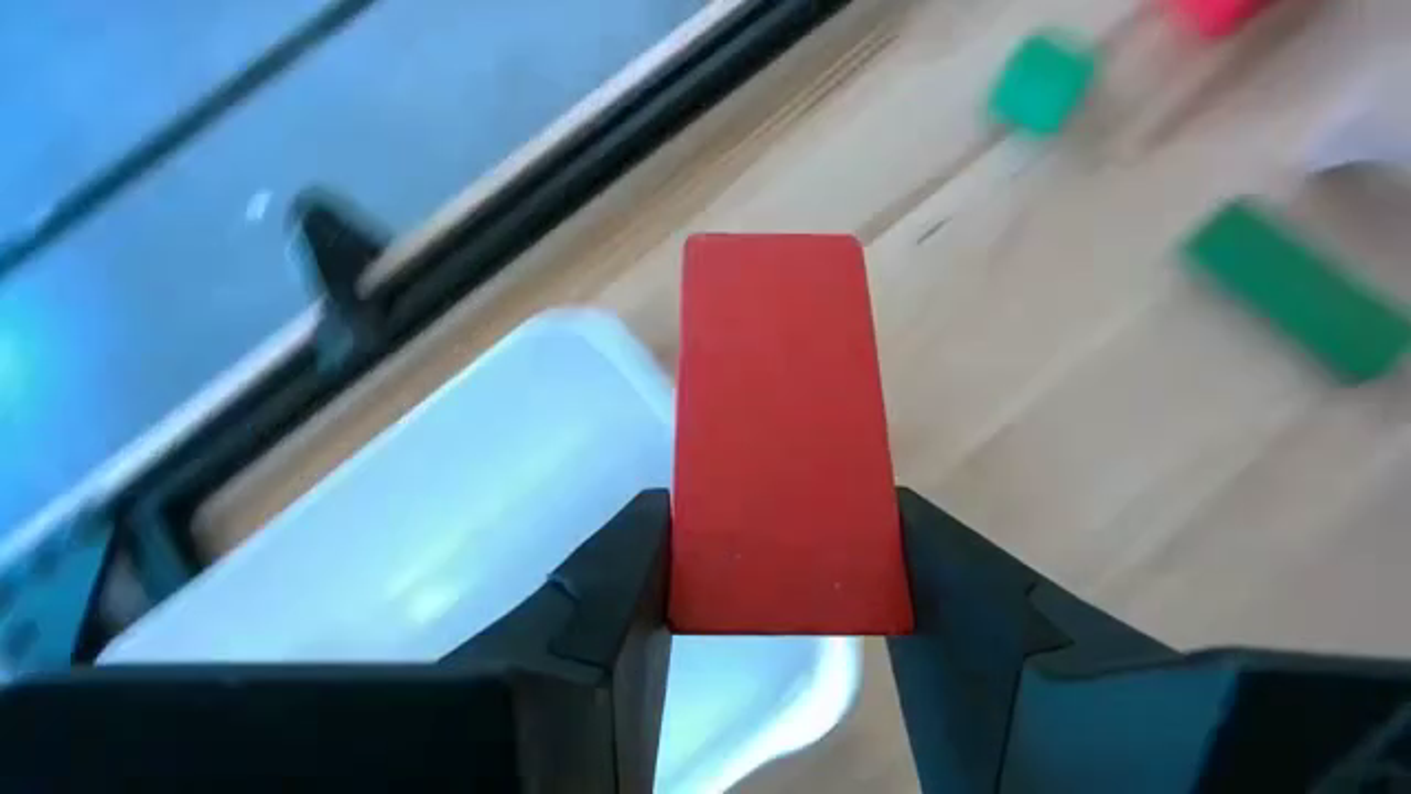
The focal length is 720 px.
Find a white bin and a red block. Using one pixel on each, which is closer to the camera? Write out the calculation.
White bin: at (477, 550), depth ≈ 27.9 cm
Red block: at (788, 431), depth ≈ 9.7 cm
Compare the depths: 9.7 < 27.9
Closer: red block
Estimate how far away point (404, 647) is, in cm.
27.3
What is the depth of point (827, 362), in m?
0.10
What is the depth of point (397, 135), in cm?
142.6
